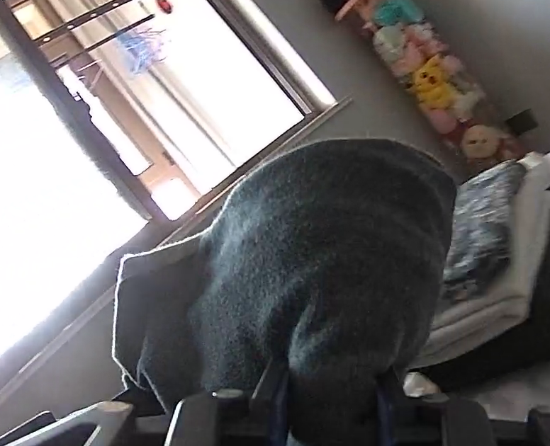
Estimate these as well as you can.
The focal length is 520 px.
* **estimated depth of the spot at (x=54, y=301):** 1.40 m.
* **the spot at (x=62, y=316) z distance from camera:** 1.37 m.
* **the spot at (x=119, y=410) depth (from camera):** 0.09 m.
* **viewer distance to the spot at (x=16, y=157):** 1.56 m.
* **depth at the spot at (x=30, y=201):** 1.54 m.
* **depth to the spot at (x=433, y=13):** 2.00 m.
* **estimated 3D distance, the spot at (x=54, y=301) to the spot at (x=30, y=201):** 0.35 m.
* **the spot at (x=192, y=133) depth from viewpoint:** 2.95 m.
